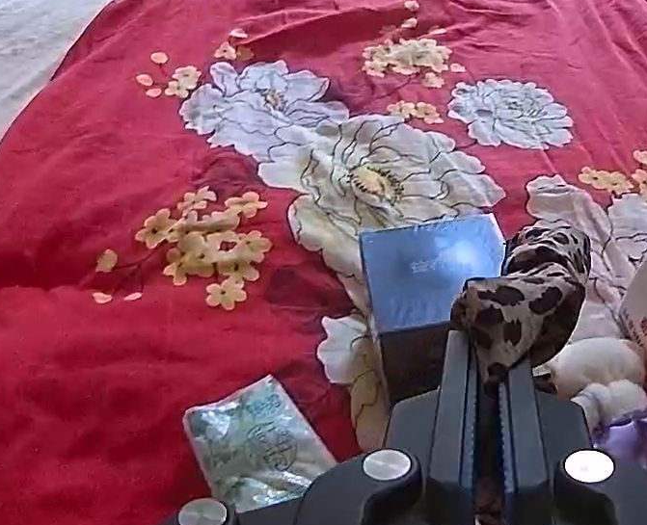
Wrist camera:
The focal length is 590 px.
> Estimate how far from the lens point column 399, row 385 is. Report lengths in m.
Estimated at 0.283 m.
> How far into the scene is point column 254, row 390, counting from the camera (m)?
About 0.282 m from the camera.
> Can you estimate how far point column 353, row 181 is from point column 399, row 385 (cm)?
About 17.1 cm, straight-line.
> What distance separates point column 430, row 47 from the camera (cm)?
Roughly 54.1 cm.
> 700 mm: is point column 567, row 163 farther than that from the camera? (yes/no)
No.
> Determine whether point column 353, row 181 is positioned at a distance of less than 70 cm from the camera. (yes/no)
Yes.
